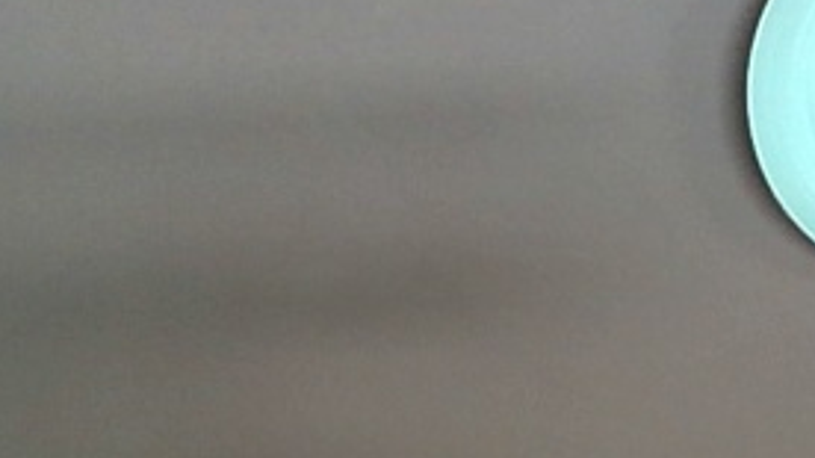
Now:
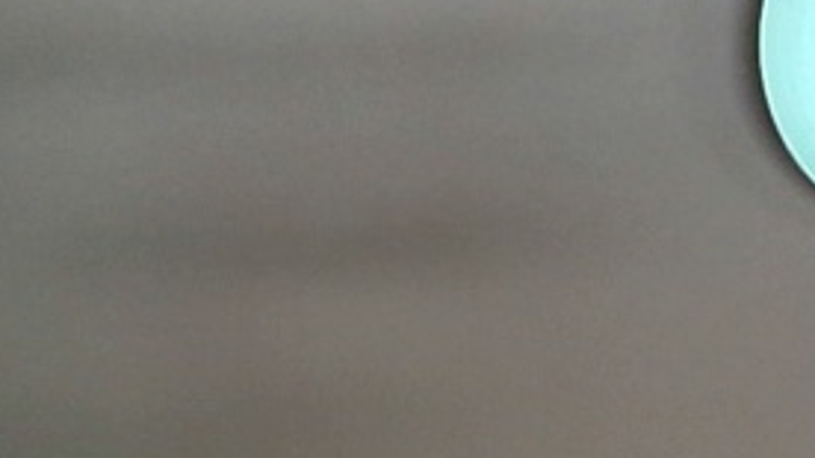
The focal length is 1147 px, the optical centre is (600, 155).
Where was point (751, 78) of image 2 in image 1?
[740, 130]
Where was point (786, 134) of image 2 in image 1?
[775, 183]
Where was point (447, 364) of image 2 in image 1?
[442, 410]
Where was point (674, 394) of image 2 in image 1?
[666, 439]
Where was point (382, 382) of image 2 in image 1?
[378, 428]
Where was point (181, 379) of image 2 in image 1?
[180, 425]
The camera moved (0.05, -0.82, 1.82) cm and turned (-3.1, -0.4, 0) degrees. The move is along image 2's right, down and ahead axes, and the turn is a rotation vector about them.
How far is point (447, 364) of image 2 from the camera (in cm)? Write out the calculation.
Same point in image 1: (442, 410)
Lens distortion: small
Corrected for the turn = (442, 410) rotated by (3.1, 0.4, 0) degrees = (452, 345)
Disparity in y = 345 − 364 = -19 px
Pixels from centre = 345 − 155 = 190 px
Depth = (focal length × move down − pixels from centre × move ahead) / disparity = (1147 × (-0.82) − 190 × 1.82) / (-19) = (-940.54 − 345.8) / (-19) = -1286.34 / (-19) = 67.7 cm
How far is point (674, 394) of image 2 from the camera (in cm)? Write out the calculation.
Same point in image 1: (666, 439)
Lens distortion: small
Corrected for the turn = (666, 439) rotated by (3.1, 0.4, 0) degrees = (673, 374)
Disparity in y = 374 − 394 = -20 px
Pixels from centre = 374 − 155 = 219 px
Depth = (focal length × move down − pixels from centre × move ahead) / disparity = (1147 × (-0.82) − 219 × 1.82) / (-20) = (-940.54 − 398.58) / (-20) = -1339.12 / (-20) = 67.0 cm
